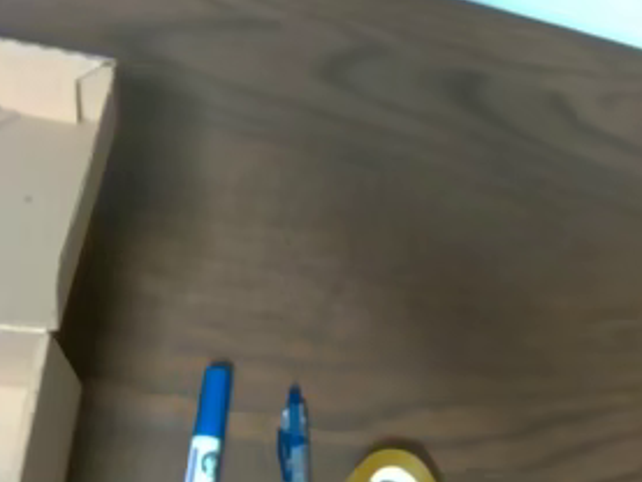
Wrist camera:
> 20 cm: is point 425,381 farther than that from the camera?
Yep
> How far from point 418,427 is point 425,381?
2.9 cm
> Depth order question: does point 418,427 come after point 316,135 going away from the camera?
Nope
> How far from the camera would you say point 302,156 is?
50.0 cm
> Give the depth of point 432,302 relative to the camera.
47.0 cm
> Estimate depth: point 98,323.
43.7 cm
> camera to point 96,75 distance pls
39.8 cm
